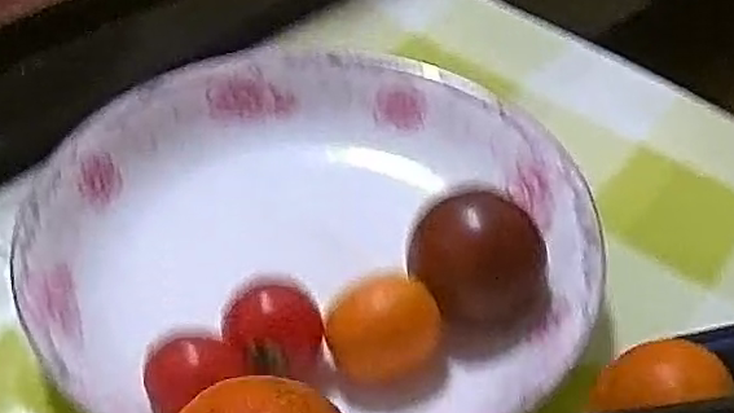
1. Excluding the object nearer the right edge of the view, which one remains, the dark round fruit located at x=477, y=250 or the red cherry tomato located at x=275, y=326?
the red cherry tomato
2. When handing tools across in bottom-to-top image order, which of the dark round fruit located at x=477, y=250 or the smaller orange located at x=383, y=326 passes over last?
the dark round fruit
3. To move the view from the red cherry tomato located at x=275, y=326 over to the dark round fruit located at x=477, y=250, should the frame pan right or left?
right
